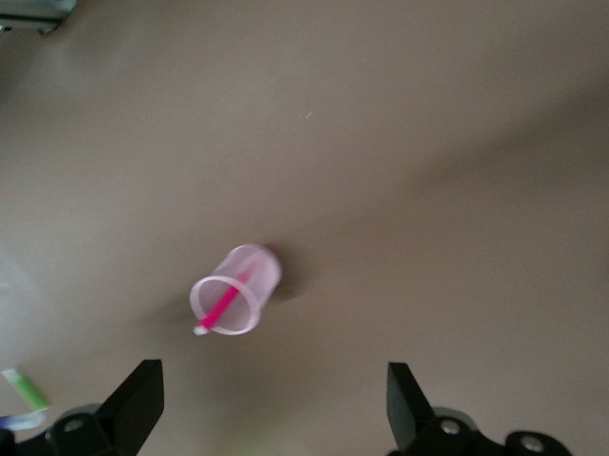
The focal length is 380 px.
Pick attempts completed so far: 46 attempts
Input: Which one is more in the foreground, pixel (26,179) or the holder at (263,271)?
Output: the holder at (263,271)
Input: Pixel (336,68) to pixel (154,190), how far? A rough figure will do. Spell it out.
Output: twelve inches
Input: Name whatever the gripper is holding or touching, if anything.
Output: Nothing
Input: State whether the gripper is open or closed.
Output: Open
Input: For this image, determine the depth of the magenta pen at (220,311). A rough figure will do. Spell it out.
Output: nineteen inches
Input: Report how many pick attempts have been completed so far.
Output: 46 pick attempts have been completed so far.
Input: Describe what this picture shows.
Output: A translucent pale pink cup with a bright pink pen-like stick in it lies on a plain greyish-beige surface, with black gripper fingers at the bottom edge and a green-and-white object partly visible at the lower left.
